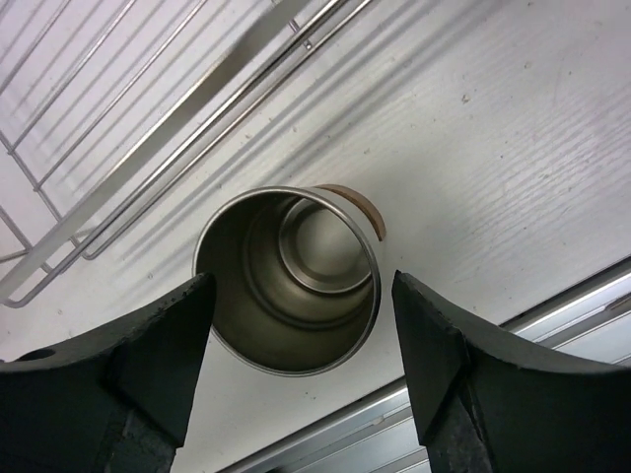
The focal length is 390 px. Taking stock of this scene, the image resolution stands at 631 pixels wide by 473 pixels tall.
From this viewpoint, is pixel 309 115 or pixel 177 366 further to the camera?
pixel 309 115

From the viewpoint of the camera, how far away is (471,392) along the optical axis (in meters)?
0.083

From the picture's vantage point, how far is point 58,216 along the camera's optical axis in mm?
278

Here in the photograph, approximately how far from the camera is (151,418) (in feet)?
0.324

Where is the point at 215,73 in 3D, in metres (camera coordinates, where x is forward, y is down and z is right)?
(0.122, -0.053, -0.034)

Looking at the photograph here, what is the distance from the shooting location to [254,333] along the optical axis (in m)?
0.176

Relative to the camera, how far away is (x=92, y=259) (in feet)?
0.918

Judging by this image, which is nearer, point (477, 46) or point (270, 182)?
point (477, 46)

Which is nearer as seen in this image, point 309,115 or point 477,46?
point 477,46

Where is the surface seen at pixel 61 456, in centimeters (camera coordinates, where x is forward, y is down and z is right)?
(6.7, 3.8, -4.6)

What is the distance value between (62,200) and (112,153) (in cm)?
5.9

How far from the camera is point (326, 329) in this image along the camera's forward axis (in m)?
0.191

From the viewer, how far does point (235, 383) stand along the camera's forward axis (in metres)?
0.269

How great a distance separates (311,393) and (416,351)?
154mm

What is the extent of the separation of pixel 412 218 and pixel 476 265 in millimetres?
44

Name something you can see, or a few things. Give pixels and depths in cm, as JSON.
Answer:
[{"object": "upright shiny metal cup", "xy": [291, 281], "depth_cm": 23.0}]

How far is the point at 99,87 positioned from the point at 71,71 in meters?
0.024

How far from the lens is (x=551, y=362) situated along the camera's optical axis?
6.9cm
